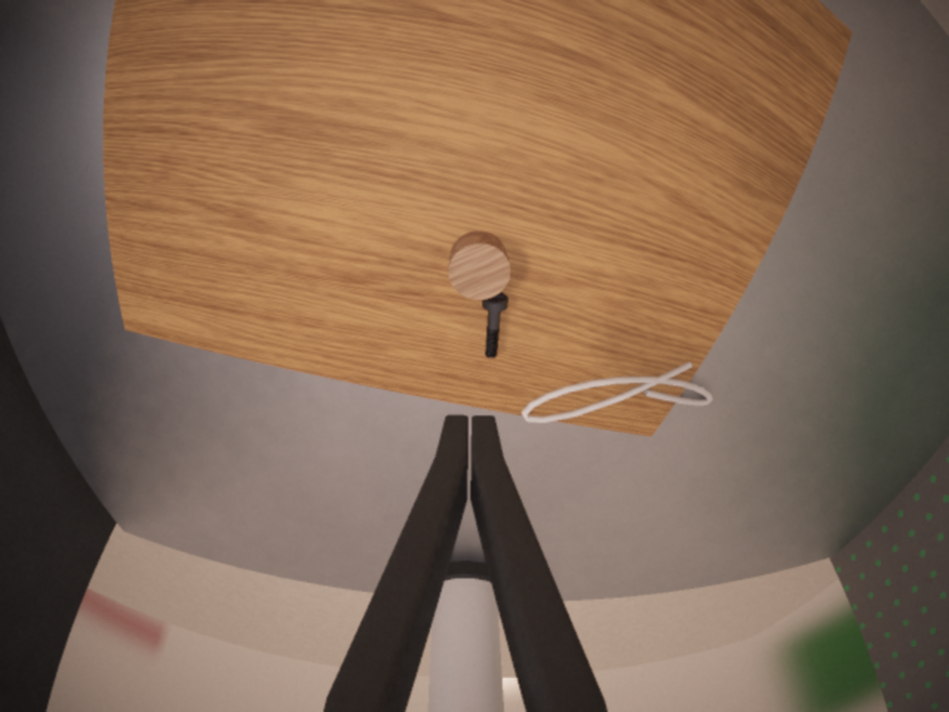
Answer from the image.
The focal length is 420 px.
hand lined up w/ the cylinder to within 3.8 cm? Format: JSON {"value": true}
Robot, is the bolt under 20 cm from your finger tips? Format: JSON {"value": true}
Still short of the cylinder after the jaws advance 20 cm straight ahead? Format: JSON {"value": false}
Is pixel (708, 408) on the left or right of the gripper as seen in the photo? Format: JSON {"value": "right"}
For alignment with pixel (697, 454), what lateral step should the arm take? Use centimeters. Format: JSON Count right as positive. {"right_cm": 20.7}
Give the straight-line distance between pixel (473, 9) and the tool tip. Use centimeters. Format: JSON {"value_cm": 19.3}
